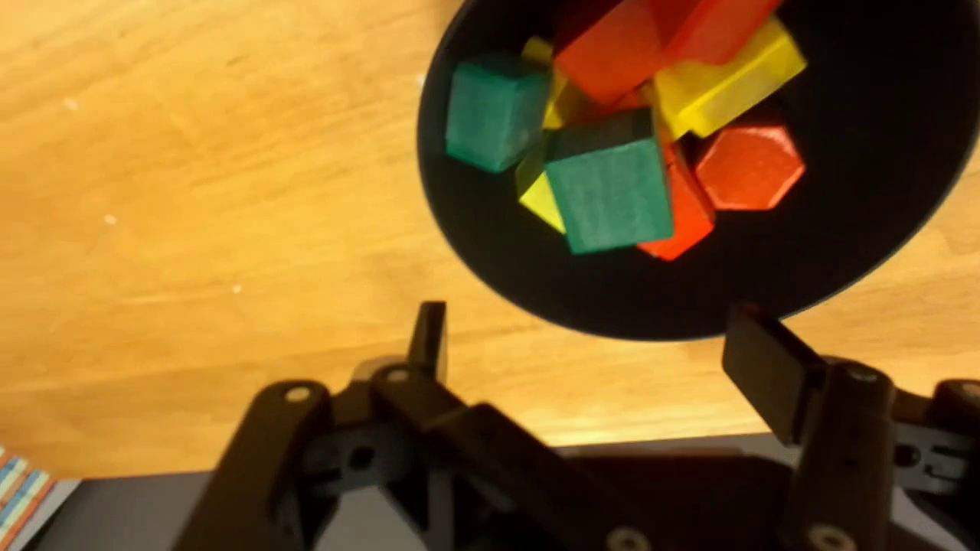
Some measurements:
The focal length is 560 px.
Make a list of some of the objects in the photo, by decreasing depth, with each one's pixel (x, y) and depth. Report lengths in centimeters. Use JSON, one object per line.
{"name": "red wooden block", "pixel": [694, 216], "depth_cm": 20.3}
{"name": "red wooden block", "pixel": [594, 112], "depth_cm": 20.1}
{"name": "yellow wooden block", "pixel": [566, 102], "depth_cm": 20.1}
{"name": "red wooden block", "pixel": [743, 167], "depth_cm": 20.1}
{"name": "black bowl", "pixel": [882, 116], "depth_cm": 18.5}
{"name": "yellow wooden block", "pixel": [702, 99], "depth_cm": 18.3}
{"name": "red wooden block", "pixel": [607, 49], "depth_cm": 18.1}
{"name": "green wooden block", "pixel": [608, 180], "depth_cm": 18.0}
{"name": "green wooden block", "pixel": [498, 102], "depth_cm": 17.4}
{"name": "red hexagonal block", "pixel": [708, 31], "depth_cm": 16.8}

